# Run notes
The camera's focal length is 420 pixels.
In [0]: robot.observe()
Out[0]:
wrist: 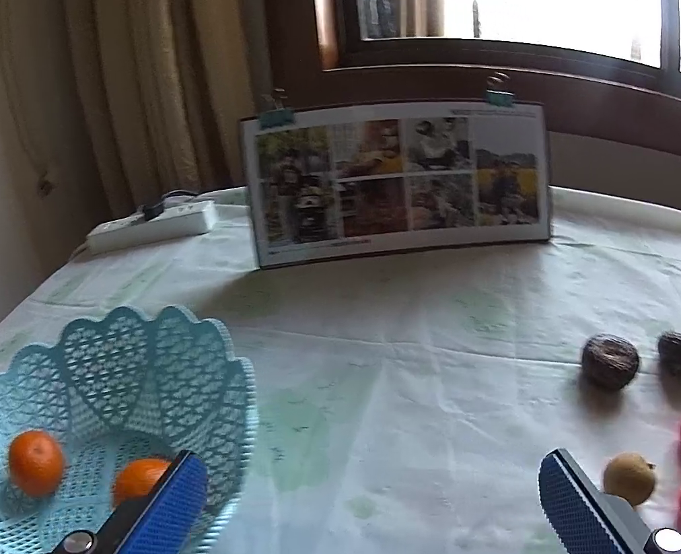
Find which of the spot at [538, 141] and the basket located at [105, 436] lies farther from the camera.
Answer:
the spot at [538, 141]
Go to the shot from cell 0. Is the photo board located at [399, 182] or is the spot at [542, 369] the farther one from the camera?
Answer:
the photo board located at [399, 182]
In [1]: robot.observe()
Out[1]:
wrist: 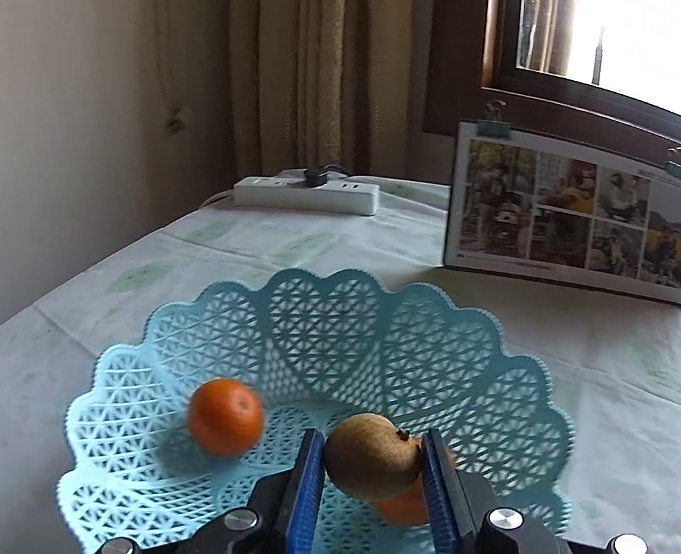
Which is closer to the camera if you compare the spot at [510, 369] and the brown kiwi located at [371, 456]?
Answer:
the brown kiwi located at [371, 456]
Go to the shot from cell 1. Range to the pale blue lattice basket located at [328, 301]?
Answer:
roughly 10 inches
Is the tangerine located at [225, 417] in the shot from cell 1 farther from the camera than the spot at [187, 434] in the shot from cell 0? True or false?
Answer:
false
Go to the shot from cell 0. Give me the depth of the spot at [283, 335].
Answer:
roughly 12 inches
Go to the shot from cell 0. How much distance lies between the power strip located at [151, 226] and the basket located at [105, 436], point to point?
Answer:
roughly 13 inches
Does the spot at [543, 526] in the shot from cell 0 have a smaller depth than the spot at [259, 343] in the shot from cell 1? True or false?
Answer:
true
